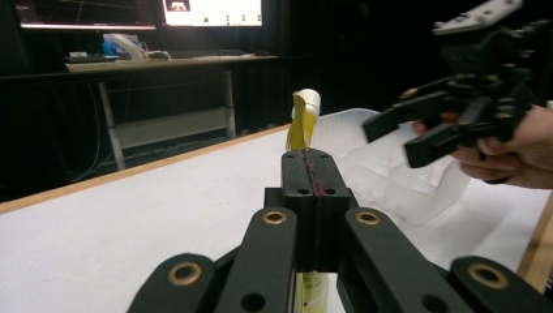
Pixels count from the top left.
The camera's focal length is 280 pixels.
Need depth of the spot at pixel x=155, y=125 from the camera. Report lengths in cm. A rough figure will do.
Around 175 centimetres.

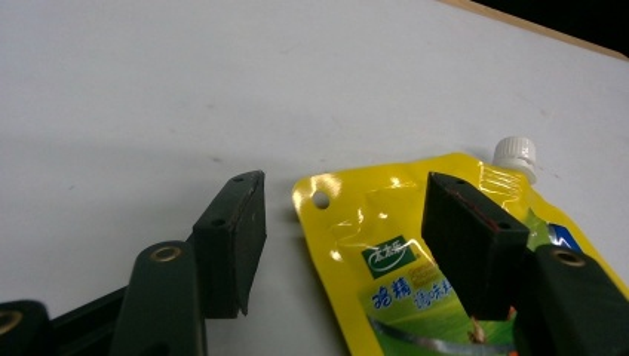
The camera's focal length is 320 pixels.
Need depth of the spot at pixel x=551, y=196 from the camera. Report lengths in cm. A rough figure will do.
Around 21 centimetres.

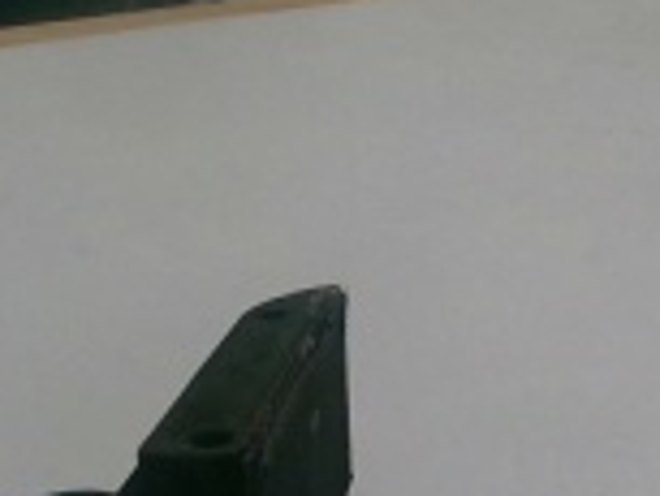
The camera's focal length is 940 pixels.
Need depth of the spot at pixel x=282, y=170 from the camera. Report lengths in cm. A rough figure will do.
Around 36 centimetres.

